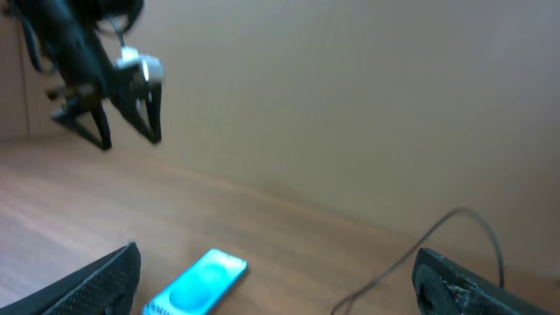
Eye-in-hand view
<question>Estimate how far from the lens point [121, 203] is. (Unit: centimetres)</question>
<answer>Its depth is about 56 centimetres.</answer>
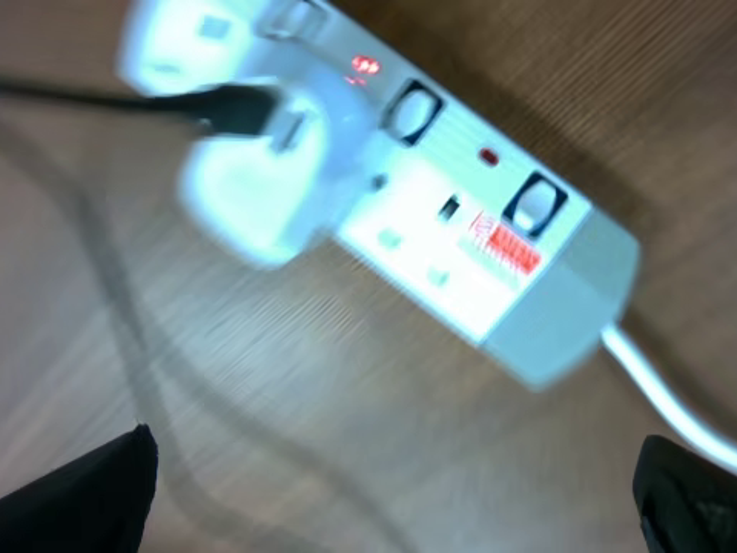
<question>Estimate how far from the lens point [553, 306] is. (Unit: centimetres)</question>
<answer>Its depth is about 18 centimetres.</answer>
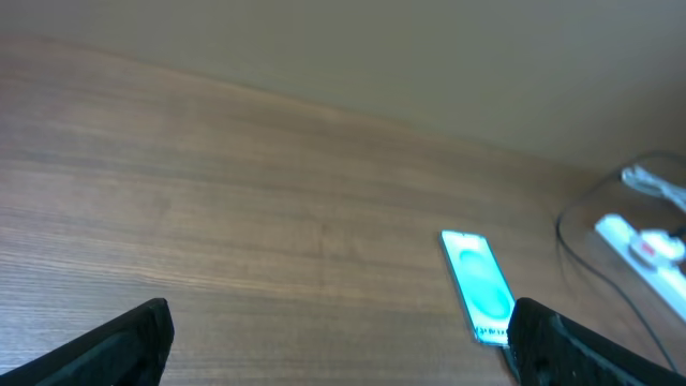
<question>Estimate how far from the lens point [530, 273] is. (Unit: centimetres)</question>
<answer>Its depth is about 45 centimetres.</answer>
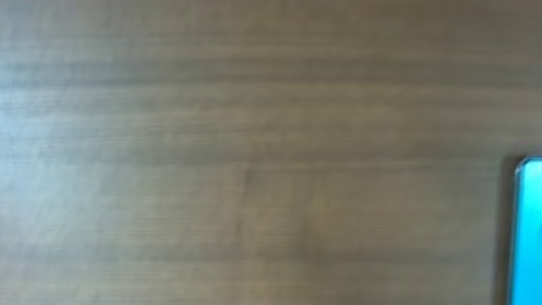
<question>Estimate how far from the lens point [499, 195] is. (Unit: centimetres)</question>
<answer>Its depth is about 26 centimetres.</answer>
